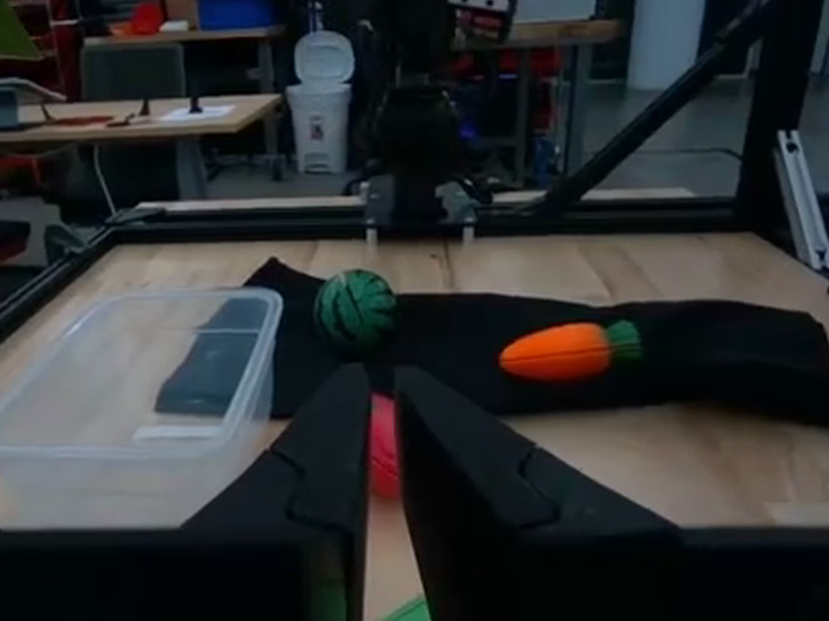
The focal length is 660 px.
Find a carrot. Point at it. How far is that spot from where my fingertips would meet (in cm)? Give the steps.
Where the fingertips would meet: at (384, 404), depth ≈ 11.0 cm
Carrot: at (570, 352), depth ≈ 44.8 cm
Ahead = object depth - fingertip depth = 44.8 - 11.0 = 33.8 cm
Right of the fingertips ≈ 15.8 cm
Down from the fingertips ≈ 2.4 cm
Total distance = sqrt(ahead^2 + right^2 + down^2) = sqrt(33.8^2 + 15.8^2 + 2.4^2) = 37.4 cm
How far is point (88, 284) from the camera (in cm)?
70.4
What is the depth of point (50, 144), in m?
2.143
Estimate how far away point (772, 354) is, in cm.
44.1
